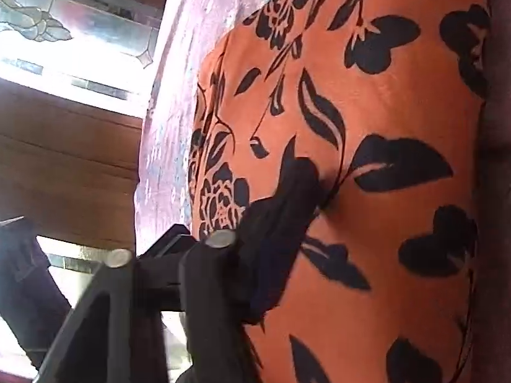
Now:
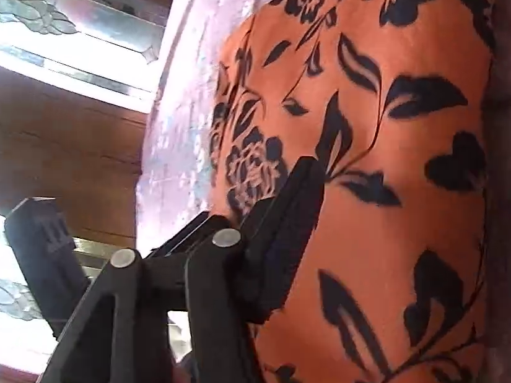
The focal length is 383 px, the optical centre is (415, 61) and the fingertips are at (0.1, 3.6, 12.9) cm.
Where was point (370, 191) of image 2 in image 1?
[335, 267]
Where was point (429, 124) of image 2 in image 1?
[405, 199]
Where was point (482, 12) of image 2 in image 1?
[470, 51]
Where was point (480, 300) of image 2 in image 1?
[462, 379]
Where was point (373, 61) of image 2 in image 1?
[335, 108]
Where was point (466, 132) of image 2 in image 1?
[451, 205]
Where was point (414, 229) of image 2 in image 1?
[385, 316]
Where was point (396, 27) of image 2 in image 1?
[364, 72]
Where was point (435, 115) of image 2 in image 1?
[411, 189]
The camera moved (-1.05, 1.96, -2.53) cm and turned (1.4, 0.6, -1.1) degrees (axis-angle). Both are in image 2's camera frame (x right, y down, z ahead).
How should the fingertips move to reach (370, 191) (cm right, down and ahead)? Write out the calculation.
In image 1: (335, 267)
Lens distortion: too large to triangulate
Depth by eye: about 12.6 cm
Right of the camera: about -1.6 cm
Down from the camera: about 4.5 cm
Offset = (right, down, depth) - fingertips = (-1.6, 4.5, 12.6) - (0.1, 3.6, 12.9) = (-1.7, 0.9, -0.3) cm
Would closing now pinch that exact spot? yes
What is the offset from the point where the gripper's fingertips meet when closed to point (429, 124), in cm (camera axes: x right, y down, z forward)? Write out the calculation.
In image 1: (405, 199)
Lens distortion: small
Corrected for the turn = (405, 199) rotated by (-1.4, -0.6, 1.1) degrees = (398, 209)
Disparity in y = 209 - 124 = 85 px
Pixels from centre = 209 - 61 = 148 px
Depth = (focal length * move down - pixels from centre * move ahead) / disparity = (383 * 1.96 - 148 * (-2.53)) / 85 = (750.68 - (-374.44)) / 85 = 1125.12 / 85 = 13.2 cm
Right of the camera = (x - centre x) * depth / focal length = (429 - 415) * 13.2 / 383 = 0.5 cm
Down from the camera = (y - centre y) * depth / focal length = (124 - 61) * 13.2 / 383 = 2.2 cm
Offset = (right, down, depth) - fingertips = (0.5, 2.2, 13.2) - (0.1, 3.6, 12.9) = (0.4, -1.4, 0.3) cm
Would closing now pinch that exact spot? maybe
